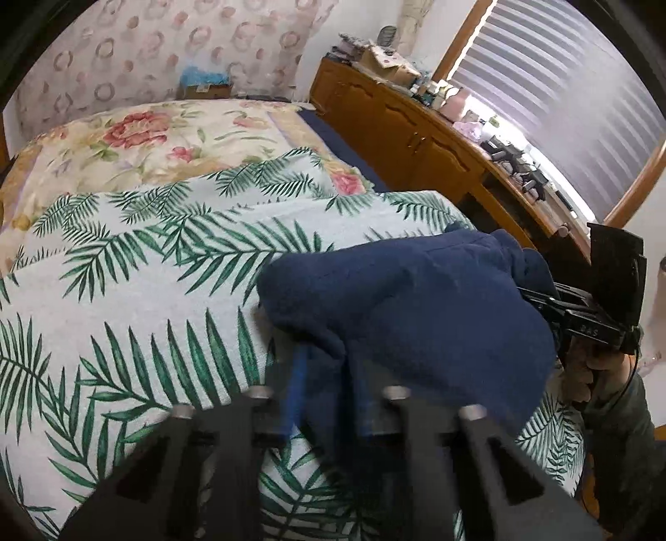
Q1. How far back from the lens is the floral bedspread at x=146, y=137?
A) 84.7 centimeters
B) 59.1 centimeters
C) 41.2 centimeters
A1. B

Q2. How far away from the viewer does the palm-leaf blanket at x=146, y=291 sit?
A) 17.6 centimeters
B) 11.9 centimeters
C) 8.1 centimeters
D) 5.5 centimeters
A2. B

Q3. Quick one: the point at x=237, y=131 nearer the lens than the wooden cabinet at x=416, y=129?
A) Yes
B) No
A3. A

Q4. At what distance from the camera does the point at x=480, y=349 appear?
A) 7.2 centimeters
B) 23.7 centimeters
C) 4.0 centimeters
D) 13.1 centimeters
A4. D

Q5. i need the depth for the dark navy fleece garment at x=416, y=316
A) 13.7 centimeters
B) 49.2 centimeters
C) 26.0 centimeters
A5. A

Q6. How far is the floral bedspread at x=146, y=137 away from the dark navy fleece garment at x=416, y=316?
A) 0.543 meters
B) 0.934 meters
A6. B

